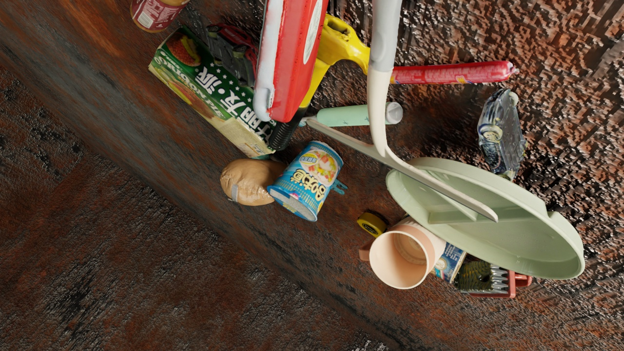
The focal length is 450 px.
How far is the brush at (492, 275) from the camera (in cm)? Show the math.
Edges: (462, 263), (529, 285)
Real size across the view: about 11.4 cm
Size in pixels = sqrt((529 - 462)^2 + (285 - 263)^2) = 71 px
Depth = focal length * real size / size in pixels = 450 * 11.4 / 71 = 72.3 cm
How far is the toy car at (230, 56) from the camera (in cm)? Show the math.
Edges: (206, 27), (256, 72)
Real size across the view: about 8.6 cm
Size in pixels = sqrt((256 - 206)^2 + (72 - 27)^2) = 67 px
Depth = focal length * real size / size in pixels = 450 * 8.6 / 67 = 57.8 cm
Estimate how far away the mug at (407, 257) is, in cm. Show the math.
Edges: (364, 245), (420, 283)
Real size across the view: about 9.9 cm
Size in pixels = sqrt((420 - 364)^2 + (283 - 245)^2) = 68 px
Depth = focal length * real size / size in pixels = 450 * 9.9 / 68 = 65.5 cm
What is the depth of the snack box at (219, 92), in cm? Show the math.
Edges: (158, 46), (274, 152)
Real size across the view: about 26.5 cm
Size in pixels = sqrt((274 - 158)^2 + (152 - 46)^2) = 157 px
Depth = focal length * real size / size in pixels = 450 * 26.5 / 157 = 76.0 cm
